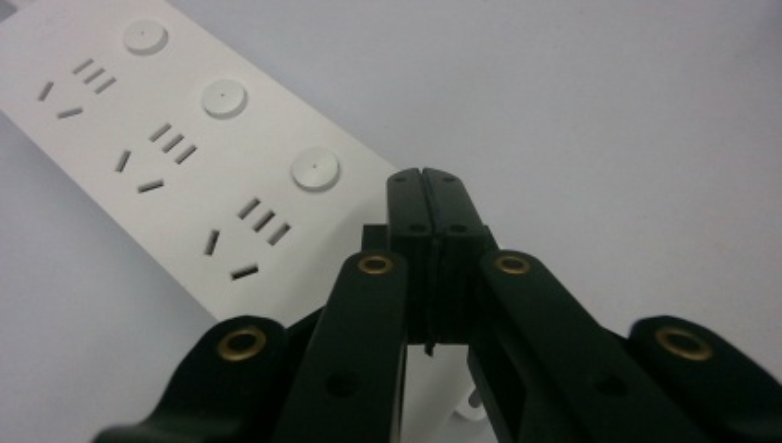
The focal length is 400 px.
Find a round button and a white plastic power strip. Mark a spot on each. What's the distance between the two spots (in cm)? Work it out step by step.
Round button: pixel (144, 32), depth ≈ 14.4 cm
White plastic power strip: pixel (225, 174), depth ≈ 12.5 cm
Offset in the image plane ≈ 6.6 cm
Depth offset = 14.4 - 12.5 = 1.9 cm
Total distance = √(offset in the image plane² + depth offset²) = √(6.6² + 1.9²) = 6.9 cm
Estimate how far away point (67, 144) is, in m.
0.128
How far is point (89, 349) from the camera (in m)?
0.134
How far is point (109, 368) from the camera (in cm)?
13.2
